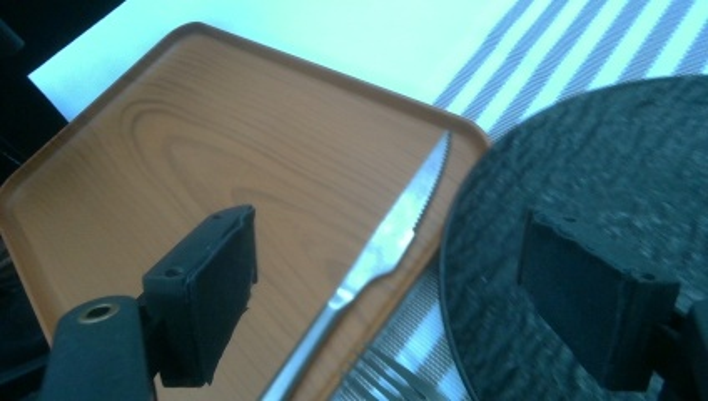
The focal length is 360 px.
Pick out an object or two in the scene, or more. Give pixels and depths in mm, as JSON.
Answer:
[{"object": "black textured plate", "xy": [600, 167], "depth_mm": 178}, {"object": "fork", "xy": [381, 375], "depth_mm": 174}, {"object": "serrated knife", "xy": [396, 238], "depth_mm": 202}, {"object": "orange-brown wooden tray", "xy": [207, 142], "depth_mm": 297}]

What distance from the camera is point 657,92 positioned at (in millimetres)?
180

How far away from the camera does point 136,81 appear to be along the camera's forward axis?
0.380 m

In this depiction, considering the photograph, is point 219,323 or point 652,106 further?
point 652,106

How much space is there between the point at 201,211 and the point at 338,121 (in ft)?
0.391

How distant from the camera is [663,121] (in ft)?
0.577

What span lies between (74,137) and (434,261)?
379mm

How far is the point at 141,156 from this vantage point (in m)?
0.315

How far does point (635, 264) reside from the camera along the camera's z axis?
2.60 inches

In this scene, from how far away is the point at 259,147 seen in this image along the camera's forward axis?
276 millimetres

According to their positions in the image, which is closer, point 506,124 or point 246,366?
point 246,366

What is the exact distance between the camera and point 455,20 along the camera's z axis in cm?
28.4

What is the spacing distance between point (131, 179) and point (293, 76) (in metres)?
0.162

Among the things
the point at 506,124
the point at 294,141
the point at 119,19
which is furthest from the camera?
the point at 119,19

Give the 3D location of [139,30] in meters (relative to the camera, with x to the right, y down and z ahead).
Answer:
(-0.263, -0.210, 0.443)

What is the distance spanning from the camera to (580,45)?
23.4cm

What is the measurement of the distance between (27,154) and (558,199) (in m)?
0.518

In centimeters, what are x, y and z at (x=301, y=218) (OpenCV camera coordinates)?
(-3.3, 1.1, 23.3)
